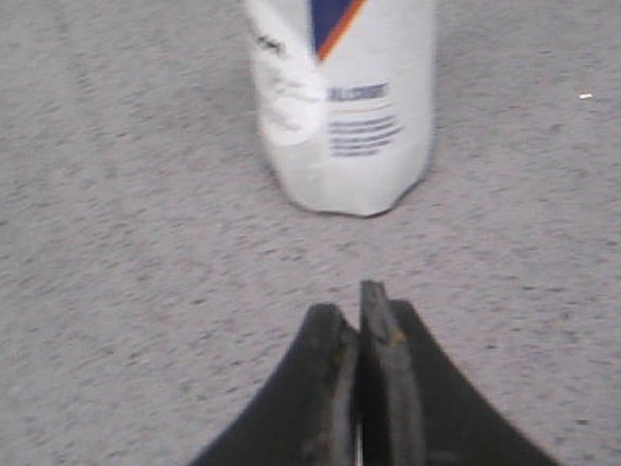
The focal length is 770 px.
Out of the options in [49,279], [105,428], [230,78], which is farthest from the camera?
[230,78]

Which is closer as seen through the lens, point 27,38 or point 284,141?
point 284,141

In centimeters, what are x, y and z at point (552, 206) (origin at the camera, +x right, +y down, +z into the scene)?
(10.3, -1.1, 32.8)

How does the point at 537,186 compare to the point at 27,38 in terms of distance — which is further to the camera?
the point at 27,38

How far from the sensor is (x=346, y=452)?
9.2 centimetres

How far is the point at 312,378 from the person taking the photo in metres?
0.095

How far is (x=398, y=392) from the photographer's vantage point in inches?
3.59

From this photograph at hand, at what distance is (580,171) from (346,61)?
0.432 ft

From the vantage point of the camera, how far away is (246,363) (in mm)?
287

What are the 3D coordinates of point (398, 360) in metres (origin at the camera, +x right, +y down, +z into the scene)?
(0.011, 0.016, 0.098)

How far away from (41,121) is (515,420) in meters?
0.276

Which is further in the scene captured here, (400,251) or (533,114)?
(533,114)

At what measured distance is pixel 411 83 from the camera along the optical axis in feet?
0.962

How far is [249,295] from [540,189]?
0.443 ft

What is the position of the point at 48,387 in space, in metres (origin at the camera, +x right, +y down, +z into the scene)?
(-0.093, 0.054, 0.288)

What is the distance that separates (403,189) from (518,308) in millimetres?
74

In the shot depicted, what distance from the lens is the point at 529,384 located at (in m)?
0.270

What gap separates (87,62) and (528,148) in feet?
0.812

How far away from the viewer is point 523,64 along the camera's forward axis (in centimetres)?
40.3

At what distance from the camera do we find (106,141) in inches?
15.22

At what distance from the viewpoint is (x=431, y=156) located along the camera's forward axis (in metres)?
0.357

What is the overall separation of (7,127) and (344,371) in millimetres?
344

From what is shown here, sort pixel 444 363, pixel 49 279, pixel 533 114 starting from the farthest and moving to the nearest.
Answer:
pixel 533 114
pixel 49 279
pixel 444 363
